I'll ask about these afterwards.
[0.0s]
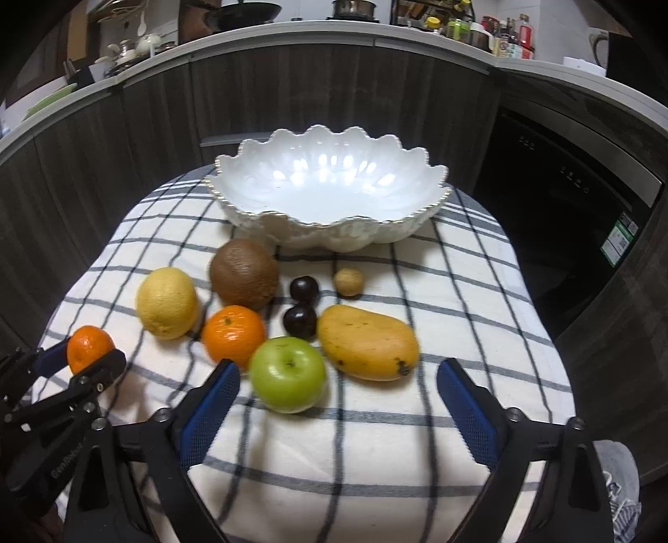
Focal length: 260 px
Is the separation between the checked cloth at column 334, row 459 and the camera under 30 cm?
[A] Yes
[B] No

[A]

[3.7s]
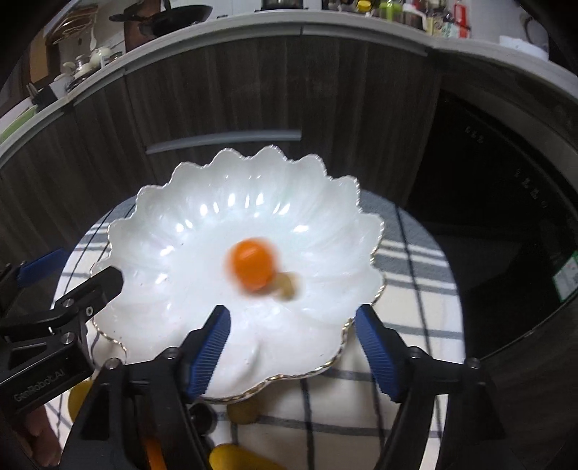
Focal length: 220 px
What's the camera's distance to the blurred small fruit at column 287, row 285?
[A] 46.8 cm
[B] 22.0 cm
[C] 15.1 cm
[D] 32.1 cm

[B]

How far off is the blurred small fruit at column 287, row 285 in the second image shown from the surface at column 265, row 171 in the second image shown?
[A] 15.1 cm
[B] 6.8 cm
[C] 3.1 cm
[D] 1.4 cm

[A]

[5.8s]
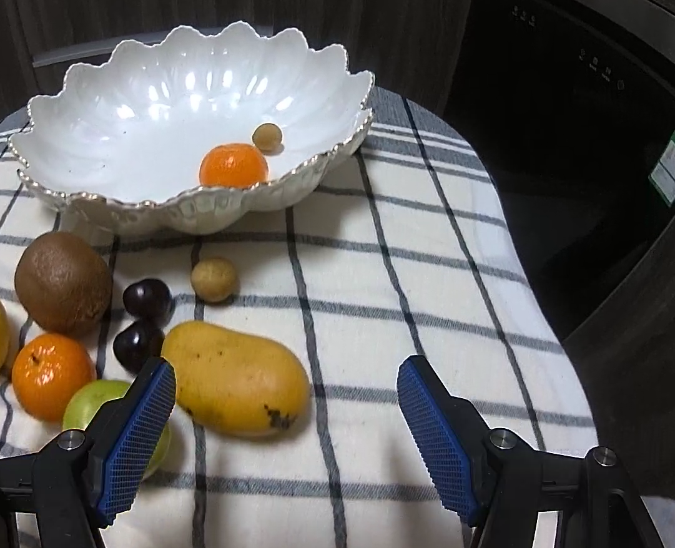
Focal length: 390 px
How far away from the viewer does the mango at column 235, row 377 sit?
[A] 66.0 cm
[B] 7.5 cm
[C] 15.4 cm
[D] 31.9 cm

[C]

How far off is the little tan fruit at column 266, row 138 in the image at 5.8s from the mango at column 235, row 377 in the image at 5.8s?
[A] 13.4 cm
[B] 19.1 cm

[B]

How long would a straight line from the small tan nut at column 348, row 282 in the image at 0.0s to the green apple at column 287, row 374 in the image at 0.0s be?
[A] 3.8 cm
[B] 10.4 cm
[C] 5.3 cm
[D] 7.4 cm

[B]

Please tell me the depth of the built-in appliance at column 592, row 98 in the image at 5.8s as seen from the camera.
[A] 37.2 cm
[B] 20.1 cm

[A]

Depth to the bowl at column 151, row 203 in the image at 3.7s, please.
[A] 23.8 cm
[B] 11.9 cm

[A]

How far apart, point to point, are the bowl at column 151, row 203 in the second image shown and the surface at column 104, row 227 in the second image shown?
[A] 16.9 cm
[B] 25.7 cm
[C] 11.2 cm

[A]

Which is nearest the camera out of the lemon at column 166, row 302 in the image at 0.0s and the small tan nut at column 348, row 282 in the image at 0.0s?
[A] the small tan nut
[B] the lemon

[B]

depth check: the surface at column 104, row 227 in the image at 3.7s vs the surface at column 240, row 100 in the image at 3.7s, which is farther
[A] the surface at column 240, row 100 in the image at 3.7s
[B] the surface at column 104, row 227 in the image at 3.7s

[A]

